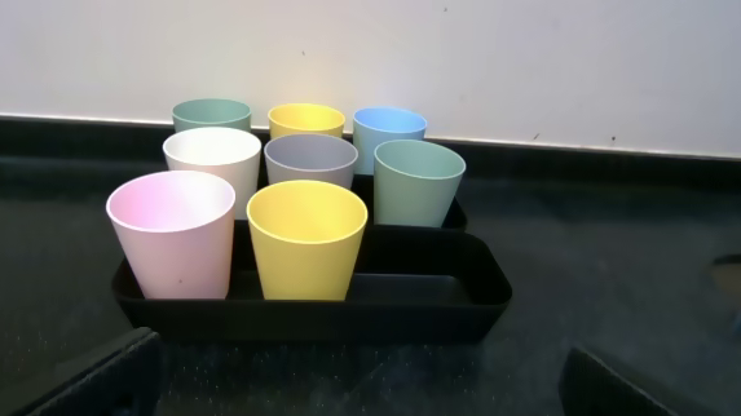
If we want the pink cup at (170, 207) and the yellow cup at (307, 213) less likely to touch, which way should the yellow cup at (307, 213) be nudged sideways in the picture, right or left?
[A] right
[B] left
[A]
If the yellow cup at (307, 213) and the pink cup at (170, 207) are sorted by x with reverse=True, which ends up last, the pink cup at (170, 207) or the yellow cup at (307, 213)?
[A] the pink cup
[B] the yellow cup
[A]
